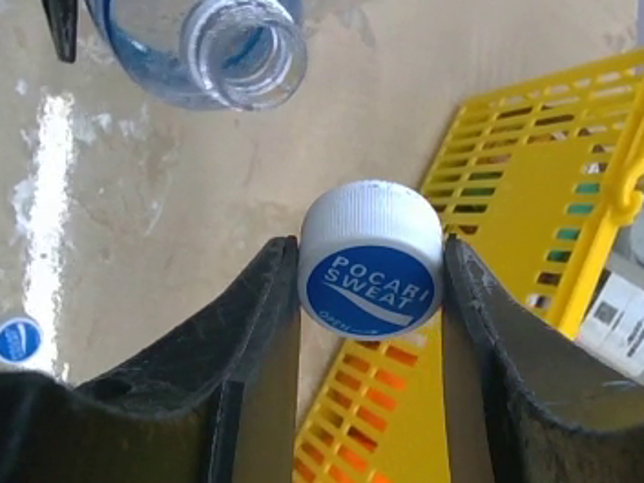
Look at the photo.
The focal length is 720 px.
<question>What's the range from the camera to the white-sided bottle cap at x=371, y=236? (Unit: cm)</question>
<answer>13.3 cm</answer>
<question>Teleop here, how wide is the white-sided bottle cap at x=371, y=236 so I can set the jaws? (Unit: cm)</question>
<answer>2.7 cm</answer>
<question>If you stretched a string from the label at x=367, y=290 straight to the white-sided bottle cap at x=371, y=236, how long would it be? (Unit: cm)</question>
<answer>1.2 cm</answer>
